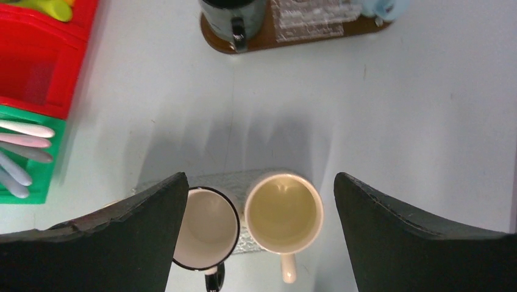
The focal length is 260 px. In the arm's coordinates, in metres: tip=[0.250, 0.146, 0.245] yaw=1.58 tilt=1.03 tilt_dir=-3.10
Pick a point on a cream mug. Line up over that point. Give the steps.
Cream mug: at (284, 205)
Going straight down, the gripper lands at: (266, 180)
Error right in the picture ≈ 0.024 m
Error up in the picture ≈ -0.033 m
Picture right, in the arm's axes = (cos(yaw), sin(yaw)) = (cos(1.58), sin(1.58)) = (-0.009, 1.000)
Picture up, in the arm's axes = (-sin(yaw), cos(yaw)) = (-1.000, -0.009)
Move = error right × picture right + error up × picture up = 0.024 × (-0.009, 1.000) + (-0.033) × (-1.000, -0.009) = (0.033, 0.024) m
Target = tip + move = (0.250, 0.146) + (0.033, 0.024) = (0.283, 0.170) m
Length of the move = √(0.033² + 0.024²) = 0.041 m
Lined up before moving (within 0.02 m)? 0.041 ≥ 0.02, so no
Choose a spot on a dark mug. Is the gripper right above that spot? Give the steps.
Dark mug: at (234, 16)
Going straight down, the gripper lands at: (266, 180)
Error right in the picture ≈ -0.037 m
Error up in the picture ≈ 0.192 m
Picture right, in the arm's axes = (cos(yaw), sin(yaw)) = (cos(1.58), sin(1.58)) = (-0.009, 1.000)
Picture up, in the arm's axes = (-sin(yaw), cos(yaw)) = (-1.000, -0.009)
Move = error right × picture right + error up × picture up = -0.037 × (-0.009, 1.000) + 0.192 × (-1.000, -0.009) = (-0.192, -0.039) m
Target = tip + move = (0.250, 0.146) + (-0.192, -0.039) = (0.058, 0.107) m
Length of the move = √((-0.192)² + (-0.039)²) = 0.196 m
Lined up (within 0.02 m)? 0.196 ≥ 0.02, so no
